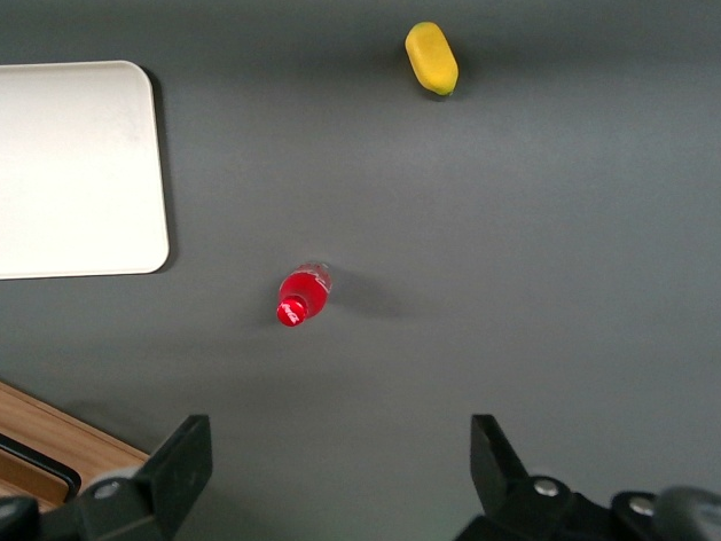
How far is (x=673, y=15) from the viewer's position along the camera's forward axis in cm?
53.9

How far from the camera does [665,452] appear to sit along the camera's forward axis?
0.637 m

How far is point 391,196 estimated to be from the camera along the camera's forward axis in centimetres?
58.0

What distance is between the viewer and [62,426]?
61.4cm

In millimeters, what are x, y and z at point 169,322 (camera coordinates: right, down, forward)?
(-264, 72, 610)

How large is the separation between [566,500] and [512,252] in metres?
0.530

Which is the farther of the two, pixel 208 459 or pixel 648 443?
pixel 648 443

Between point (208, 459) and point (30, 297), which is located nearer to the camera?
point (208, 459)

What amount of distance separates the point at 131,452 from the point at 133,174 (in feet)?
1.285

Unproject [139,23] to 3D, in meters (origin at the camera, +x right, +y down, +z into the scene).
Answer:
(-0.276, -0.309, 0.549)

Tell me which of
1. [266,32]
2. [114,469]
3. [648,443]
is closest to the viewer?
[266,32]

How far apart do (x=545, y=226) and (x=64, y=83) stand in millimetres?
650

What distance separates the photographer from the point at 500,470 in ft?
0.344

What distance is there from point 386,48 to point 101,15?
0.358m

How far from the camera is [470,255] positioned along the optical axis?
0.591 metres

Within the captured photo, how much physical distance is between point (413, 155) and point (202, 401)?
1.471ft

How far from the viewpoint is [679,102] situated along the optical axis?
1.821 feet

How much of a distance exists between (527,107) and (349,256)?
0.979 feet

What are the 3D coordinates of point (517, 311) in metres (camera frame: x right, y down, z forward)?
(0.215, 0.056, 0.602)

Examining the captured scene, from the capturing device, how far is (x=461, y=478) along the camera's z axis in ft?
2.102

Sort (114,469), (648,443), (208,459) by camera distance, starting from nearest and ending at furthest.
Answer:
(208,459), (114,469), (648,443)

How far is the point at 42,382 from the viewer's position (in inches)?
24.55

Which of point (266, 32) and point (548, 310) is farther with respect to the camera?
point (548, 310)
